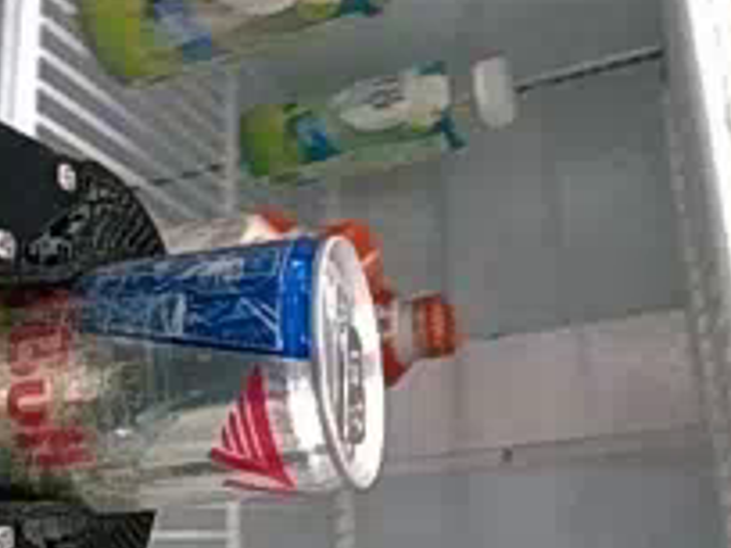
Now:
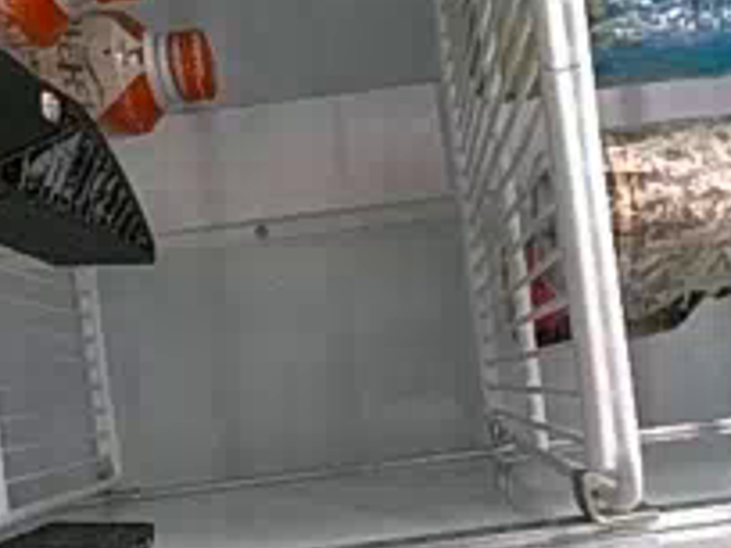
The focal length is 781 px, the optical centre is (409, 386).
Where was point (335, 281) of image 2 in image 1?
[578, 511]
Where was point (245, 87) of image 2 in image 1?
[495, 319]
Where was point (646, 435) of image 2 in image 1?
out of view
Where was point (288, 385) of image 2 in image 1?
out of view
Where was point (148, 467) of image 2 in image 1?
out of view
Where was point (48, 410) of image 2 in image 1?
out of view
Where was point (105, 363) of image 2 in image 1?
out of view
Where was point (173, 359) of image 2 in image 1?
out of view
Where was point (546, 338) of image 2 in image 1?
out of view
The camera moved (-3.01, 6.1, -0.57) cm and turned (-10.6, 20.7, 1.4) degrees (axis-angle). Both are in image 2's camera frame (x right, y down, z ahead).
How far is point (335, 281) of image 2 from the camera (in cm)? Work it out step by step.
Match in image 1: (578, 511)
Lens distortion: small
Without the rotation = (578, 511) rotated by (10.6, -20.7, -1.4) degrees = (293, 363)
Parallax in y = 363 - 281 = 82 px
Pixels from centre = 363 - 386 = -23 px
Depth = (focal length * move down - pixels from centre * move ahead) / parallax = (781 * 6.1 - (-23) * (-0.57)) / 82 = (4764.1 - 13.11) / 82 = 4750.99 / 82 = 57.9 cm
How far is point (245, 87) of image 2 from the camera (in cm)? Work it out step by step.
Match in image 1: (495, 319)
Lens distortion: small
Without the rotation = (495, 319) rotated by (10.6, -20.7, -1.4) degrees = (202, 165)
Parallax in y = 165 - 87 = 78 px
Pixels from centre = 165 - 386 = -221 px
Depth = (focal length * move down - pixels from centre * move ahead) / parallax = (781 * 6.1 - (-221) * (-0.57)) / 78 = (4764.1 - 125.97) / 78 = 4638.13 / 78 = 59.5 cm
